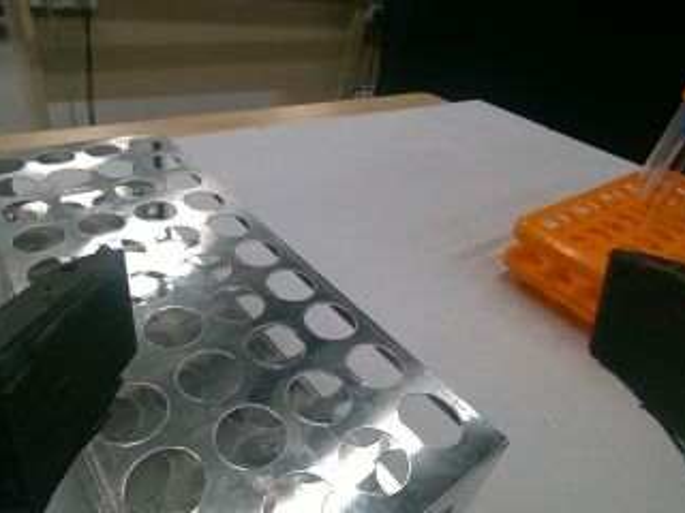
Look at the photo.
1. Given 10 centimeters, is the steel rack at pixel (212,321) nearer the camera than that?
no
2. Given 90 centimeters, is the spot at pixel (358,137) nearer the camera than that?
yes
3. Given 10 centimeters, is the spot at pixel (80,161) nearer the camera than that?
no
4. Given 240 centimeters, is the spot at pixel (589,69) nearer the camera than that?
yes
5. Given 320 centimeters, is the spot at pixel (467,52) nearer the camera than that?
yes
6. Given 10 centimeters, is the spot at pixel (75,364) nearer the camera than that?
yes
